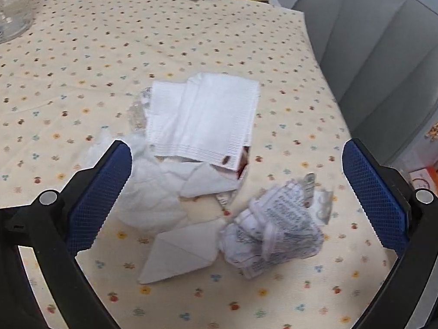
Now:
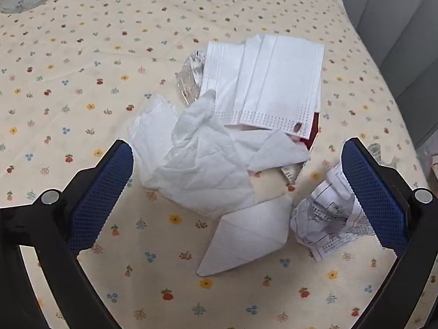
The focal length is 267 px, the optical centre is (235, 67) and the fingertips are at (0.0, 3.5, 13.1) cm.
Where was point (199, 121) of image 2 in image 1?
[134, 154]
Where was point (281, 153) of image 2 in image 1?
[208, 183]
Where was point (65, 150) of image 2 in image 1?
[35, 173]
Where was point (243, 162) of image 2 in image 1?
[174, 189]
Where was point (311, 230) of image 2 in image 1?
[239, 251]
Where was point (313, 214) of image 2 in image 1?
[239, 237]
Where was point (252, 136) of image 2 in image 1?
[182, 167]
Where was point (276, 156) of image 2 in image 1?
[204, 185]
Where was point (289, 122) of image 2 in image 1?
[219, 155]
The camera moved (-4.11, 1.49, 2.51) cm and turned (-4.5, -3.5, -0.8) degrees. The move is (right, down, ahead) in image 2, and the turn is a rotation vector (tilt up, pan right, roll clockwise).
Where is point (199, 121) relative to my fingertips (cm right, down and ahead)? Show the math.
Same point in image 1: (134, 154)
Lens distortion: too large to triangulate
Estimated depth ≈ 17.0 cm
Right of the camera = (x - centre x) * depth / focal length = (199 - 235) * 17.0 / 267 = -2.3 cm
Down from the camera = (y - centre y) * depth / focal length = (121 - 67) * 17.0 / 267 = 3.4 cm
From the fingertips = (right, down, depth) - fingertips = (-2.3, 3.4, 17.0) - (0.0, 3.5, 13.1) = (-2.3, -0.1, 3.9) cm
Would the fingertips close on that exact spot? no
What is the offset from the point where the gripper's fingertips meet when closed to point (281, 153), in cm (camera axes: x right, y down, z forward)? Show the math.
Same point in image 1: (208, 183)
Lens distortion: too large to triangulate
Estimated depth ≈ 16.8 cm
Right of the camera ≈ 3.1 cm
Down from the camera ≈ 5.7 cm
From the fingertips = (right, down, depth) - fingertips = (3.1, 5.7, 16.8) - (0.0, 3.5, 13.1) = (3.1, 2.2, 3.7) cm
Would the fingertips close on that exact spot? no
